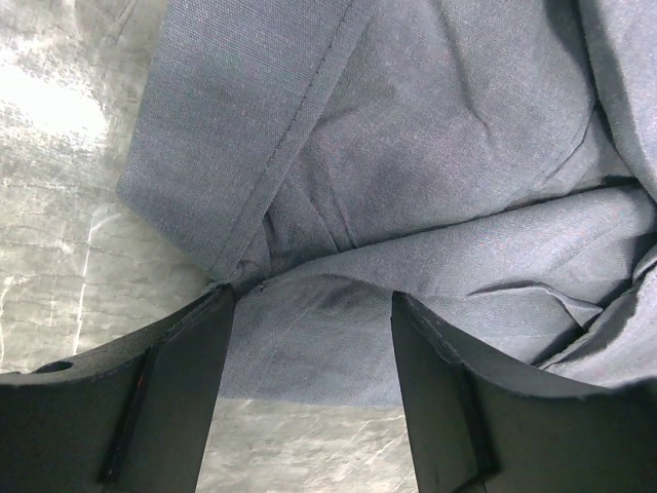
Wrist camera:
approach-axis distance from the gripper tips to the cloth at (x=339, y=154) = 26 mm.
